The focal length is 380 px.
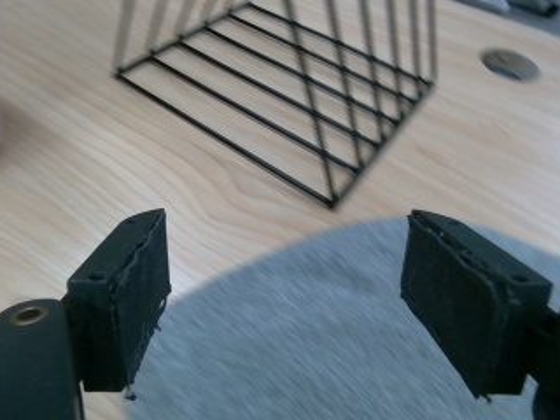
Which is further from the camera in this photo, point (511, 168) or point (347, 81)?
point (347, 81)

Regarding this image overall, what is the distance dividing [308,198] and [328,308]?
2.75 inches

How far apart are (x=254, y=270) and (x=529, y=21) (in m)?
1.982

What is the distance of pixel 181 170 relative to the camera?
23.1 cm

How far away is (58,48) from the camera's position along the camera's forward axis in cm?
29.0

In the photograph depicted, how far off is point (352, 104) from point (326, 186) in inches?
2.77

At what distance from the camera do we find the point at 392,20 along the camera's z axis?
1.148 feet

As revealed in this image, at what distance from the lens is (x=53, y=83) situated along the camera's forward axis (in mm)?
265

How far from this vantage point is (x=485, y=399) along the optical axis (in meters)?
0.170

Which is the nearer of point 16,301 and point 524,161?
point 16,301

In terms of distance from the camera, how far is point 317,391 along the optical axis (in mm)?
164

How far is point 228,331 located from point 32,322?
0.122 meters

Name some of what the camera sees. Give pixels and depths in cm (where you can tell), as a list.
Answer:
- grey knit hat (321, 324): 18.1 cm
- black wire rack (286, 97)

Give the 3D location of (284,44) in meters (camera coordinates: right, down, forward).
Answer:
(0.003, -0.141, 0.325)

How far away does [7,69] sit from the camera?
10.58 inches

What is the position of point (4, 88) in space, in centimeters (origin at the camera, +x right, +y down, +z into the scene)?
(-19.7, -8.7, 25.6)

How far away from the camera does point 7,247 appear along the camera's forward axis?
7.32 inches

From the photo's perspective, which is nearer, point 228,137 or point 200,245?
point 200,245
